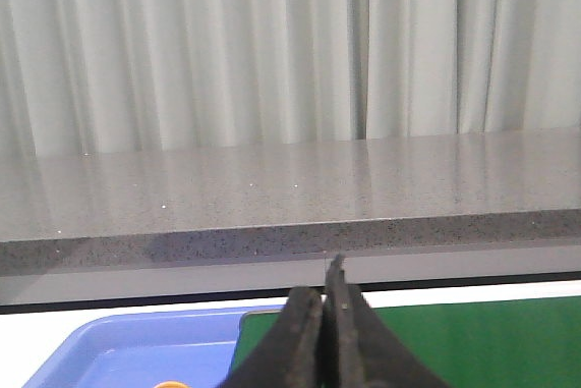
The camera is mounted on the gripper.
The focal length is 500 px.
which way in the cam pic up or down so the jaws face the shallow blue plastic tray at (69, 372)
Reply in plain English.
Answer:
As shown by the wrist cam, the gripper reaches the shallow blue plastic tray at (69, 372) in aim by moving down.
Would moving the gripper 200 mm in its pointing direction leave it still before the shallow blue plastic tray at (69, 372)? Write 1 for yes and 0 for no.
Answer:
1
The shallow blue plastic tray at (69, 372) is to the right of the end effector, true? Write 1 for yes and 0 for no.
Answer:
0
